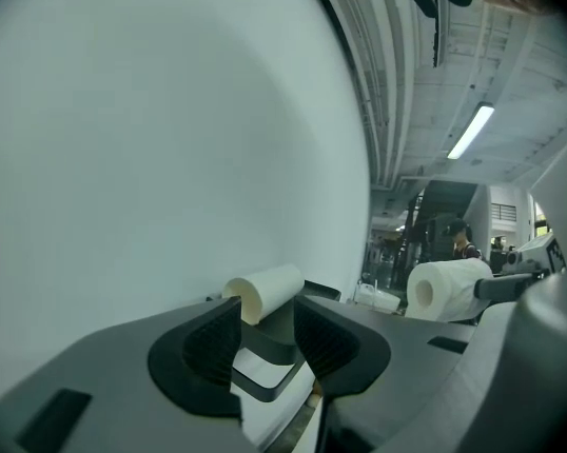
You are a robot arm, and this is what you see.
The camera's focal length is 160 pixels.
Find the distance between pixel [312, 83] and the camera.
Options: 15.8 centimeters | 24.1 centimeters | 10.3 centimeters | 36.9 centimeters
36.9 centimeters
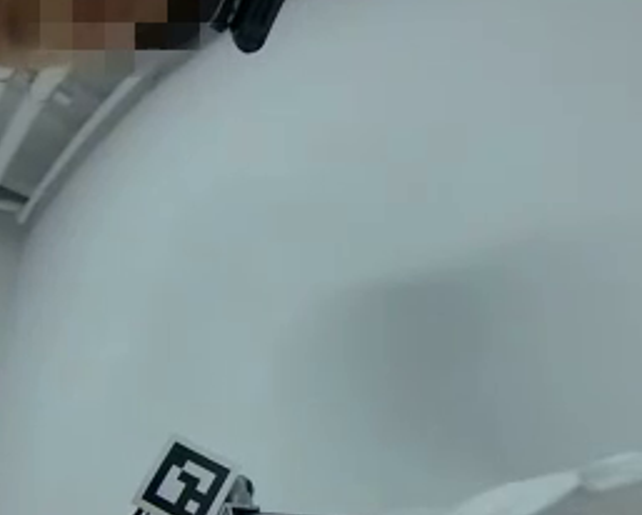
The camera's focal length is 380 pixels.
Find the distance between pixel [418, 361] and the camera.
Options: 71.4 centimeters | 24.2 centimeters | 41.5 centimeters
41.5 centimeters
